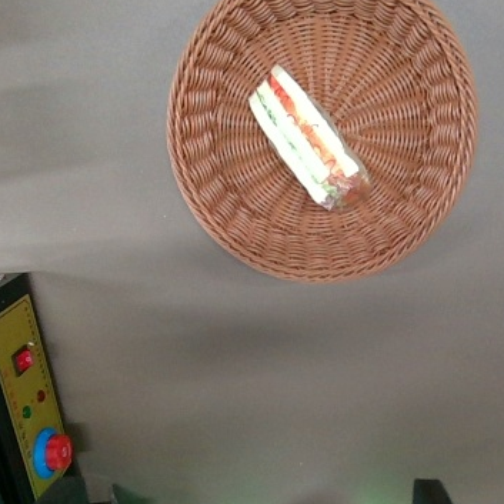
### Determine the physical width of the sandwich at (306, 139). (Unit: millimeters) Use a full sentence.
To grasp the sandwich at (306, 139), the gripper must open about 52 mm.

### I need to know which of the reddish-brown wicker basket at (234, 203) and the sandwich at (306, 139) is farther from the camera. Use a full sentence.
Of the reddish-brown wicker basket at (234, 203) and the sandwich at (306, 139), the one farther from the camera is the reddish-brown wicker basket.

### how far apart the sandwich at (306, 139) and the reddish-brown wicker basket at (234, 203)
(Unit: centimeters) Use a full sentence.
The distance separating the sandwich at (306, 139) and the reddish-brown wicker basket at (234, 203) is roughly 13.2 cm.

